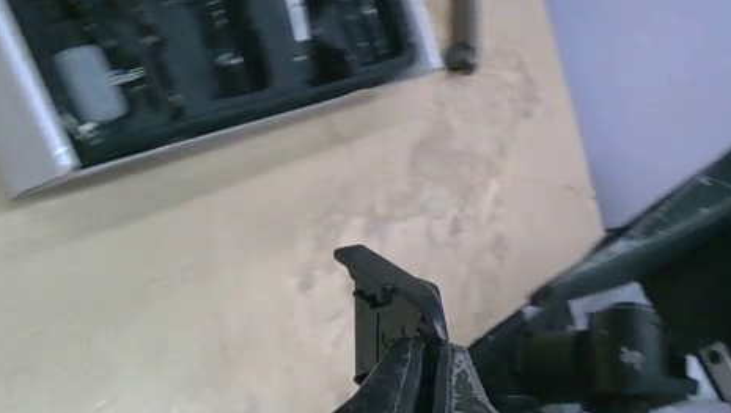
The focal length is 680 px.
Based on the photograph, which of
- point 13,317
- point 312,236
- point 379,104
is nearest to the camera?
point 13,317

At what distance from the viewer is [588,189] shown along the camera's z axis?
759 millimetres

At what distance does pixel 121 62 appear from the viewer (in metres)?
0.324

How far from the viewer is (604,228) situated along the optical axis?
2.630 feet

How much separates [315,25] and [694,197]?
274 mm

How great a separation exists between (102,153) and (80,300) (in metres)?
0.083

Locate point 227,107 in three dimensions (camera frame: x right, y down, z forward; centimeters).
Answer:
(-6.7, -4.9, 35.5)

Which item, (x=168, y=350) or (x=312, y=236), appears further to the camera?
(x=312, y=236)

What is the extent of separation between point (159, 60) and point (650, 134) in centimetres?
58.7

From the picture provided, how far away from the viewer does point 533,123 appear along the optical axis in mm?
688

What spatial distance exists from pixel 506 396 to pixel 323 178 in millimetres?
243

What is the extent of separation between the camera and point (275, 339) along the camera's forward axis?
417 mm

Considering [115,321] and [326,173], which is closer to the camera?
[115,321]

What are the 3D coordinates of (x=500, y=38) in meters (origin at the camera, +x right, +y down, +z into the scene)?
(0.136, -0.168, 0.670)

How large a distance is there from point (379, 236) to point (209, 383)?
168 mm

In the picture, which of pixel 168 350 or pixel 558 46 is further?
pixel 558 46

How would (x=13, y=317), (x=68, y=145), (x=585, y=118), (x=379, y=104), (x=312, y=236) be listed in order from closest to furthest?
(x=68, y=145) → (x=13, y=317) → (x=312, y=236) → (x=379, y=104) → (x=585, y=118)

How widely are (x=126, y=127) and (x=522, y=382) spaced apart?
0.377 metres

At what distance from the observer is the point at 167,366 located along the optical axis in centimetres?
36.7

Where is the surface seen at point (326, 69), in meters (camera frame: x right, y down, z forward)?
(-0.022, -0.083, 0.424)

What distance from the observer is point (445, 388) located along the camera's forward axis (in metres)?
0.108

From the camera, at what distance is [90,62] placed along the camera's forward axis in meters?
0.312

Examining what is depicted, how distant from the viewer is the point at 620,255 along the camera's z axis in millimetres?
220
